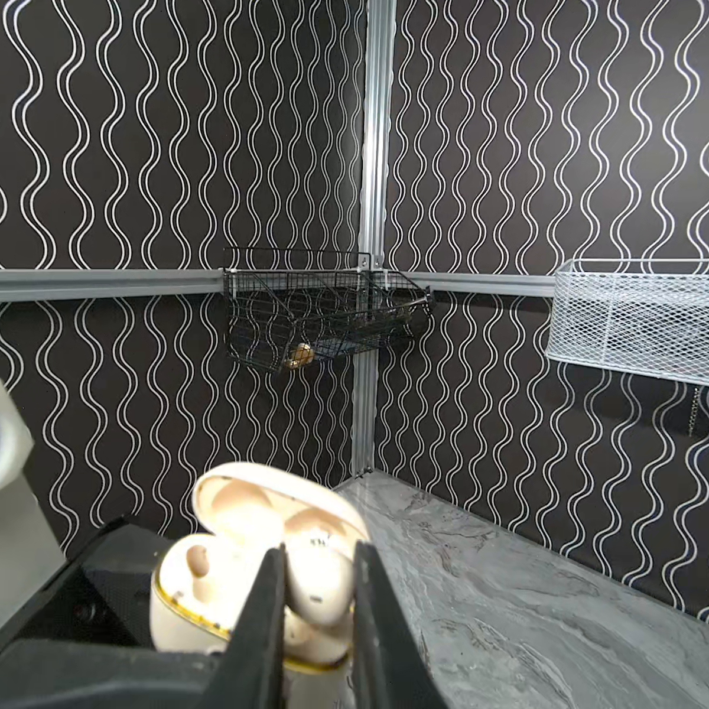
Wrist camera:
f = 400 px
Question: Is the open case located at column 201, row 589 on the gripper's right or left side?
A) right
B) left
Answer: B)

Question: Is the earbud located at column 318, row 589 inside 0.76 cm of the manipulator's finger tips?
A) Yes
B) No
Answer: B)

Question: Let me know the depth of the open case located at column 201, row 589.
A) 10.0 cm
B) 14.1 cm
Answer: A)

